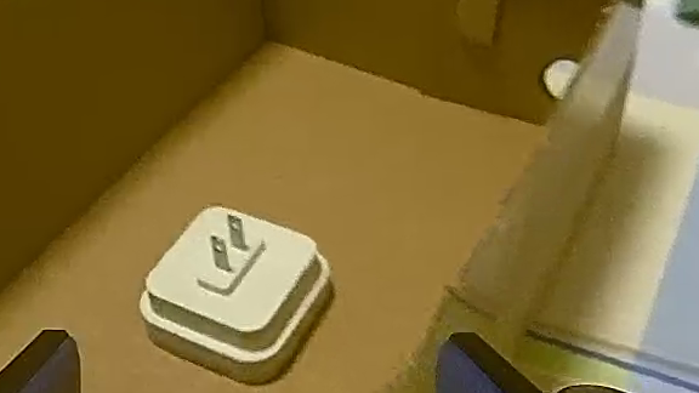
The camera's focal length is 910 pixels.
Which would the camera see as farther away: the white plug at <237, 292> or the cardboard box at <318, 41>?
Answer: the cardboard box
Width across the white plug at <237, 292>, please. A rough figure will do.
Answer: 3 in
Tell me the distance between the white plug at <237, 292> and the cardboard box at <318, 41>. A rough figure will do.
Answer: 8 in
